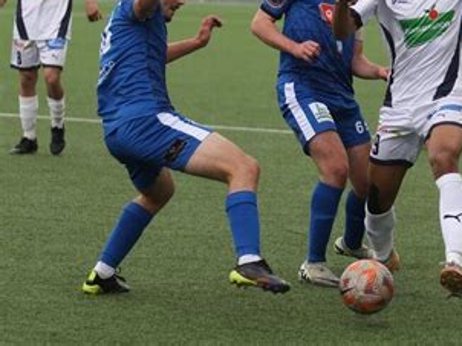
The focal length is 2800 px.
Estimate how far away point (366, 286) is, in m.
11.953
